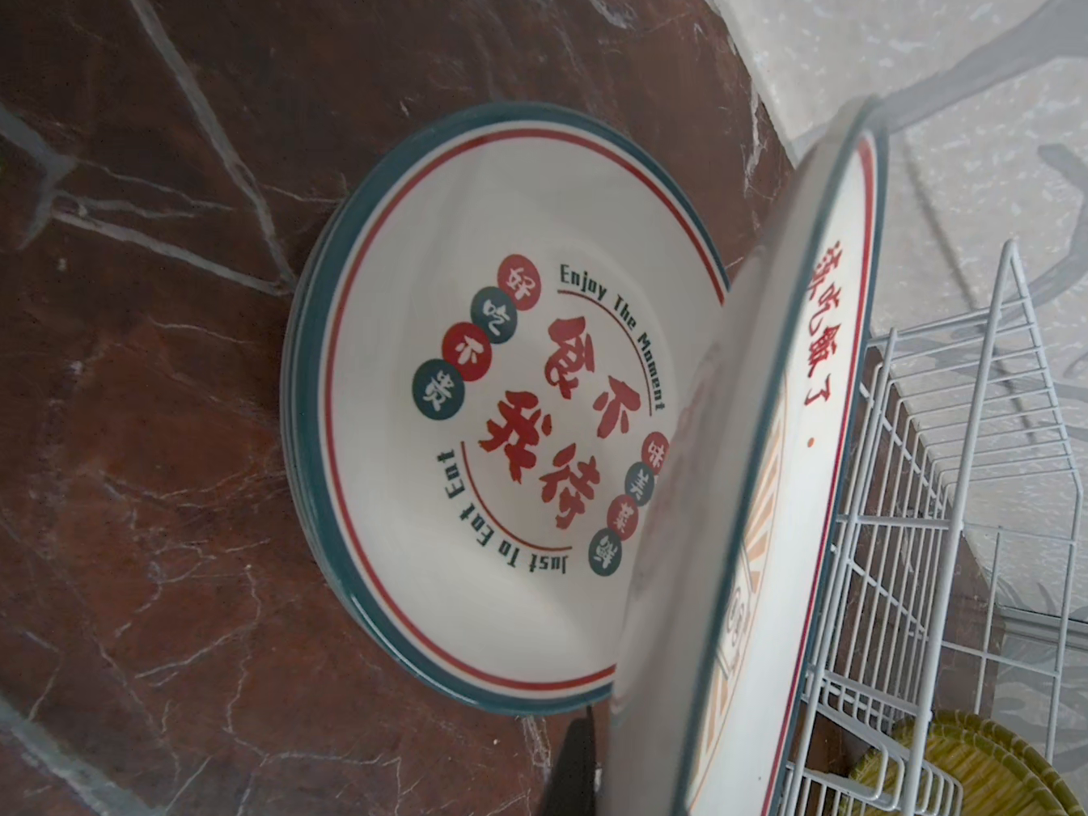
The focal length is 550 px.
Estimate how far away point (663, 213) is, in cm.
22.8
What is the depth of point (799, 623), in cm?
19.6
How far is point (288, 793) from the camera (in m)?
0.17
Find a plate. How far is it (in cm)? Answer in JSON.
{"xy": [513, 291], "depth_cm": 19.0}
